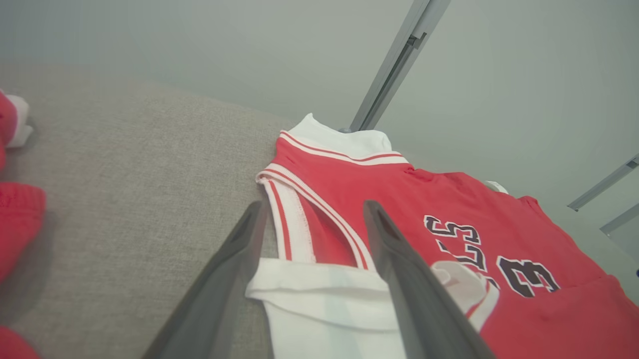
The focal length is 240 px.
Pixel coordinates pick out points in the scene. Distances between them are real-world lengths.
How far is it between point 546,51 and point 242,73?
714 mm

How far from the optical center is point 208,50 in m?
0.499

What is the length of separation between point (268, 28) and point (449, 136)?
21.70 inches

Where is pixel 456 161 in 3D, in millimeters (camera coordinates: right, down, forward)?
(429, -91, 763)

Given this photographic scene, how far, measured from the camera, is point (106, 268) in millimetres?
108

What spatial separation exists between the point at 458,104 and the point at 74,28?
0.870 metres

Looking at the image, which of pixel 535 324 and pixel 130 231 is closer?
pixel 130 231

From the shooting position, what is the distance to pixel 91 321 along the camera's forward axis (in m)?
0.093

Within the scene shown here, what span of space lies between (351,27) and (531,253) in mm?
498

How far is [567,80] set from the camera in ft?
1.970

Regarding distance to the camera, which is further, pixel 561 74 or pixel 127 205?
pixel 561 74

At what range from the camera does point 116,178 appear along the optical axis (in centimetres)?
14.5

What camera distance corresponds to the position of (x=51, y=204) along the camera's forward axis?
119 millimetres

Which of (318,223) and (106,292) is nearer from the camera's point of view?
(106,292)

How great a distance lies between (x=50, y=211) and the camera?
0.382ft

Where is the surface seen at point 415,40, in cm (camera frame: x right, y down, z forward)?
(21.1, -33.3, 53.2)

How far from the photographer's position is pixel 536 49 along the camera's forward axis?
21.65 inches

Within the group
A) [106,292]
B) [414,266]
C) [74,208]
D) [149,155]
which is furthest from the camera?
[149,155]

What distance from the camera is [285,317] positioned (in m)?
0.121

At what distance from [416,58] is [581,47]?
41.1 cm

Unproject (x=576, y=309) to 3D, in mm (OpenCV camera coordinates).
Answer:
(224, 105, 201)

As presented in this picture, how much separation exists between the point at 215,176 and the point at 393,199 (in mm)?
148

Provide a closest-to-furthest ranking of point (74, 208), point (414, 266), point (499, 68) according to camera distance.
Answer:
1. point (414, 266)
2. point (74, 208)
3. point (499, 68)
